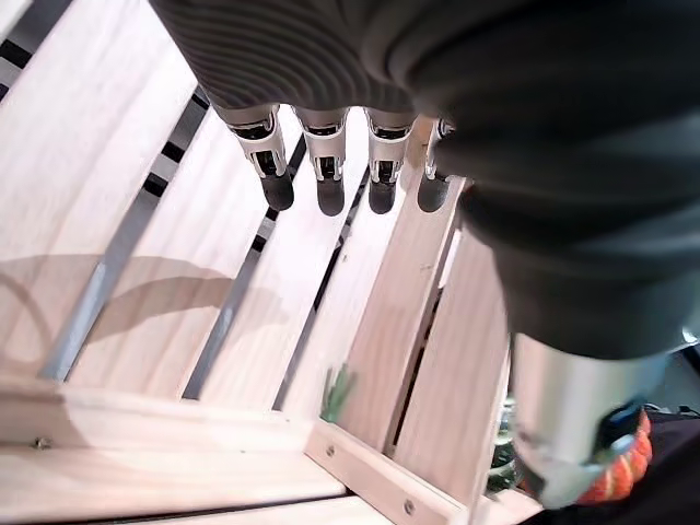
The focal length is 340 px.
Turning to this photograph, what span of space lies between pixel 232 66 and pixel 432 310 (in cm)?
23.9

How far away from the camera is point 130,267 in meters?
0.180

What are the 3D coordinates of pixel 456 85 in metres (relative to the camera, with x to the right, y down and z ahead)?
(0.016, -0.031, 0.053)

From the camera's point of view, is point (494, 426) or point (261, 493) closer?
point (261, 493)

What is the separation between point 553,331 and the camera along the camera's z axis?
6.1 cm

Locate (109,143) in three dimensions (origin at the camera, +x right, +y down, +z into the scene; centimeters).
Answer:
(-11.8, -6.7, 16.4)

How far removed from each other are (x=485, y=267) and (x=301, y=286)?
5.78 inches

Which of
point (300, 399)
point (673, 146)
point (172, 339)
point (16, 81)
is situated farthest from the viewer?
point (300, 399)

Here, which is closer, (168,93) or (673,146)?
(673,146)

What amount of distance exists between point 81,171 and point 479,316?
25.7cm

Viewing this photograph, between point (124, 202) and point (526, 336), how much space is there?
190 millimetres

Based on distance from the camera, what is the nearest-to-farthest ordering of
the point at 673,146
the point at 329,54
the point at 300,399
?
the point at 673,146
the point at 329,54
the point at 300,399

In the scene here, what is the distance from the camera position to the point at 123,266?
0.177 meters

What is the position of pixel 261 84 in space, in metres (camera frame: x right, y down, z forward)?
(-0.022, -0.047, 0.081)

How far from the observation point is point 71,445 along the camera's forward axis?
0.140m

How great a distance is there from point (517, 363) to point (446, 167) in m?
0.043

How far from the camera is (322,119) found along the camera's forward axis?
0.409ft

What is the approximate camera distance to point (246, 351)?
238mm

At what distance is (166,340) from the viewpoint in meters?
0.198

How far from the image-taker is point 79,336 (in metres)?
0.168

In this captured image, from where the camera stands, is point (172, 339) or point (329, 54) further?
point (172, 339)

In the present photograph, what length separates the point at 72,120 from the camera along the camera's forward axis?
0.153 meters
